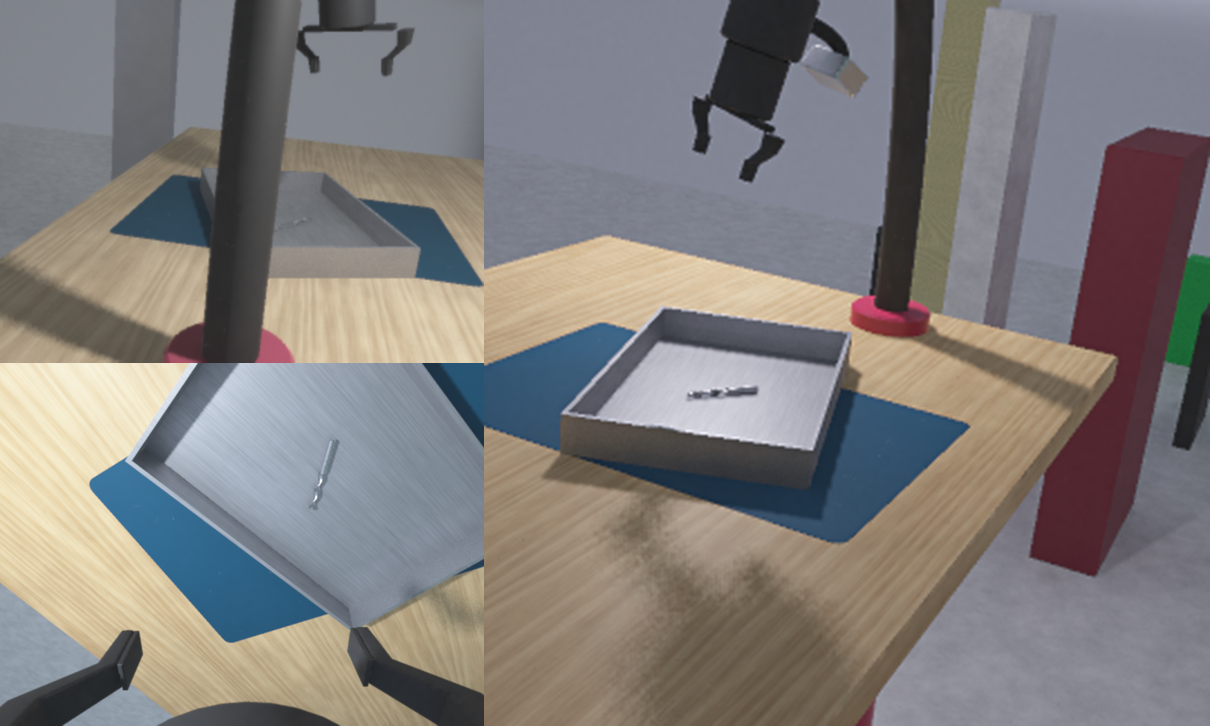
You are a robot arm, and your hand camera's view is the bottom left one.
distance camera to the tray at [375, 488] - 28 centimetres.
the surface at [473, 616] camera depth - 36 centimetres.
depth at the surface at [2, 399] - 27 centimetres.
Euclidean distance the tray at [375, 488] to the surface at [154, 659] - 39 centimetres.
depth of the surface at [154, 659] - 47 centimetres.
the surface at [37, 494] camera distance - 32 centimetres.
